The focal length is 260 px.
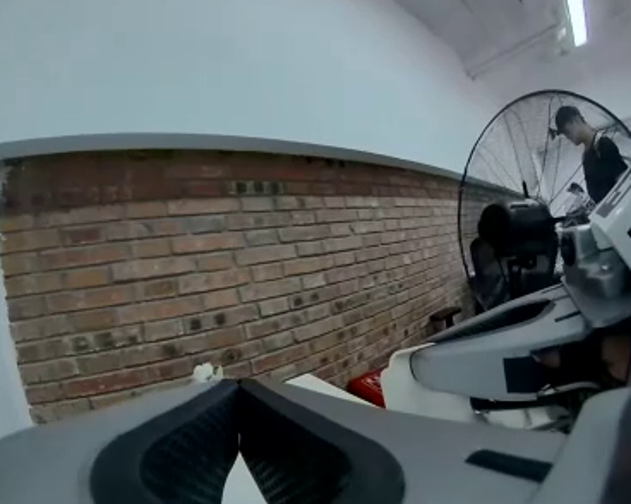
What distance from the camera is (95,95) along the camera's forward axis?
42.2cm

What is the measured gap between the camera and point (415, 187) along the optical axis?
1554 mm

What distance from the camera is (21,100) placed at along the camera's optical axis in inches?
11.64

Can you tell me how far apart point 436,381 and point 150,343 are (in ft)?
2.267

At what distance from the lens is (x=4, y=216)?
0.352m

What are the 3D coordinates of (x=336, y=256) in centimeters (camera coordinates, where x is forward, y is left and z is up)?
(105.9, -8.6, -1.7)

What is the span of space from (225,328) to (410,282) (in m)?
1.003

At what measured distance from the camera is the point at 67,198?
473 mm

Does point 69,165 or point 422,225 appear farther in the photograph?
point 422,225

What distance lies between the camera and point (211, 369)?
1.390 feet

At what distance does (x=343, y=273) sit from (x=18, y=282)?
1096 millimetres

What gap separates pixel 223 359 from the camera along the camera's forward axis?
71.4cm

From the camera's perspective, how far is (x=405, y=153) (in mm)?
1261

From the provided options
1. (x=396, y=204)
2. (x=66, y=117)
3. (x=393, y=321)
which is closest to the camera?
(x=66, y=117)

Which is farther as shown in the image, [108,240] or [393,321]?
[393,321]

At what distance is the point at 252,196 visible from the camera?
84.7cm

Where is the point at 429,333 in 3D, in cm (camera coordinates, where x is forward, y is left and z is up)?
(147.0, -66.0, -45.1)

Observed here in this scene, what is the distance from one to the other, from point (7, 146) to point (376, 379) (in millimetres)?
1402

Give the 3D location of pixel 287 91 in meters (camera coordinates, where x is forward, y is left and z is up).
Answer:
(0.819, 0.071, 0.555)

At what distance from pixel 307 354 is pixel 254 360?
215 millimetres

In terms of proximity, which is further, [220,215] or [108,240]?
[220,215]

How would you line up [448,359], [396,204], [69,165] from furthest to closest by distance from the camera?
1. [396,204]
2. [69,165]
3. [448,359]

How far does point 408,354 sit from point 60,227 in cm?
77.8
